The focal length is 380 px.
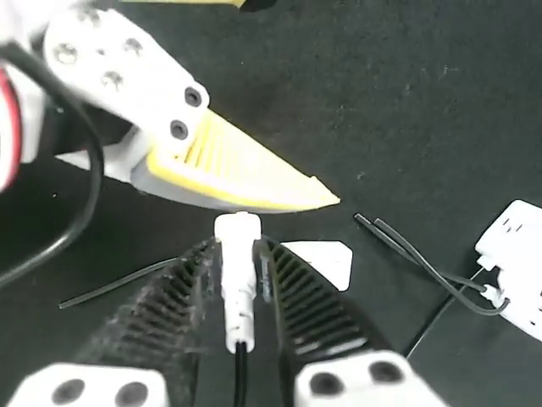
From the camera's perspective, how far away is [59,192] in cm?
22.3

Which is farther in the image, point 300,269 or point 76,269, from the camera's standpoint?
point 76,269

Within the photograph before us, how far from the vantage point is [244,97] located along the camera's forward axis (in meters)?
0.234

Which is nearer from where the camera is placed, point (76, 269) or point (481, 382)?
point (76, 269)

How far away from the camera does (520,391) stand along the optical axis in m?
0.347

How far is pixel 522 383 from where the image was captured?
346mm

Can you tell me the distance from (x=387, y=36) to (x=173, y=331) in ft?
0.750

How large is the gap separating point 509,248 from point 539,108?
0.107 metres

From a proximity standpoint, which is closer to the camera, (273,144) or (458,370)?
(273,144)

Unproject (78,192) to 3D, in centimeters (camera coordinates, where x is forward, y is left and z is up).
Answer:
(22.5, 10.9, 0.3)

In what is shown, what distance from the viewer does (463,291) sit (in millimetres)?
306

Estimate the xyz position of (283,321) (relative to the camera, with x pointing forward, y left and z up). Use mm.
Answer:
(96, -4, -31)

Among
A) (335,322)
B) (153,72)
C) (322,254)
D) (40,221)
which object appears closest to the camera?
(335,322)

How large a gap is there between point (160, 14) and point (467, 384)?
0.367 meters

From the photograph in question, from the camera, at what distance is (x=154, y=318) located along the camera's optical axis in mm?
94

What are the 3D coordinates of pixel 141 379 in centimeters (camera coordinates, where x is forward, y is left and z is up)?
(7.4, 2.4, -3.5)

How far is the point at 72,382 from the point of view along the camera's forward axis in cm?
7.4

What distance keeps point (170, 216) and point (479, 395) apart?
1.015 feet

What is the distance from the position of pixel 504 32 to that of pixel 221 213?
9.12 inches

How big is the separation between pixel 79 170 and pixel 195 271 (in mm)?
144

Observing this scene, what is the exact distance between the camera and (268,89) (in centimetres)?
23.7

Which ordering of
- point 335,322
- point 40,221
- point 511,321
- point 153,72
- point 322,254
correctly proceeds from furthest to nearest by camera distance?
point 511,321 → point 322,254 → point 40,221 → point 153,72 → point 335,322

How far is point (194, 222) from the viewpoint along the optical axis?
0.244 meters
